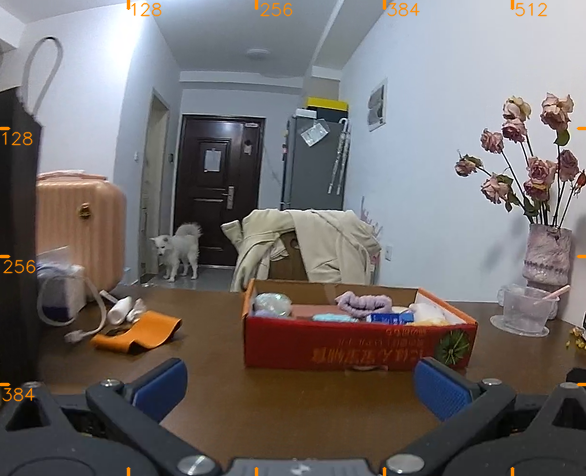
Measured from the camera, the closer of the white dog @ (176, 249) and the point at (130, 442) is the point at (130, 442).
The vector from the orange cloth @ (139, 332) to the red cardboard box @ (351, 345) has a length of 307 mm.
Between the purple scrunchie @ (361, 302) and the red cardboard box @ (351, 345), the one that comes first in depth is the red cardboard box.
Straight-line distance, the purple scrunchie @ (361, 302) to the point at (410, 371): 181 mm.
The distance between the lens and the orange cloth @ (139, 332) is 482 mm.
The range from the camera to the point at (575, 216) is 727 mm.
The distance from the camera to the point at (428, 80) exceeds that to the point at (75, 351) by 1236 mm.
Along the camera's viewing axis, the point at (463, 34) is 1266 mm out.
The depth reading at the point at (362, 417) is 329 mm.
